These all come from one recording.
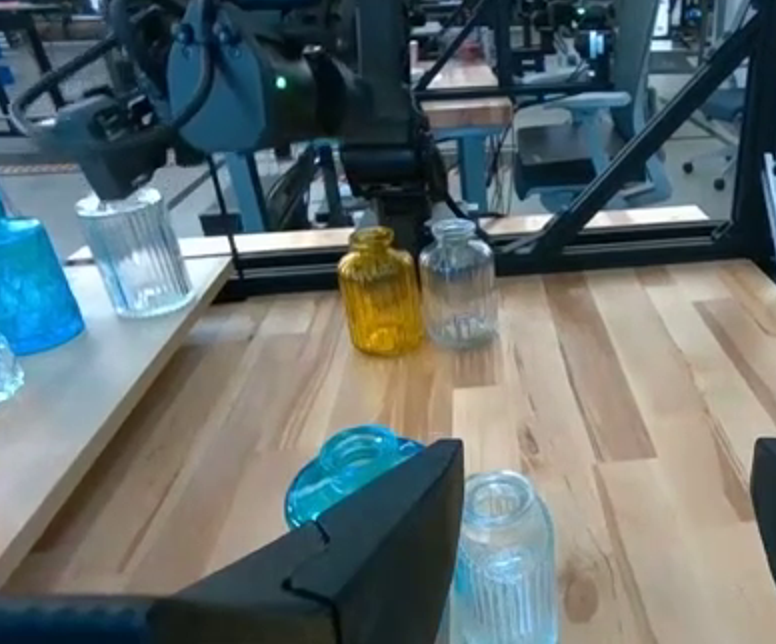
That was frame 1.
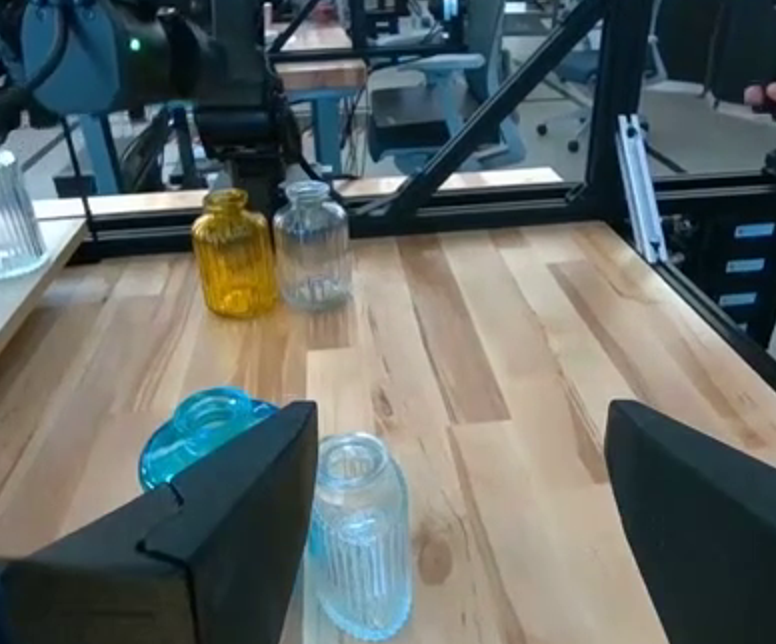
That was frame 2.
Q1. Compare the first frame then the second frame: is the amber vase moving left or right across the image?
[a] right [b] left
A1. b

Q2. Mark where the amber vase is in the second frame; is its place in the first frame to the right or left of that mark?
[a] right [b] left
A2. a

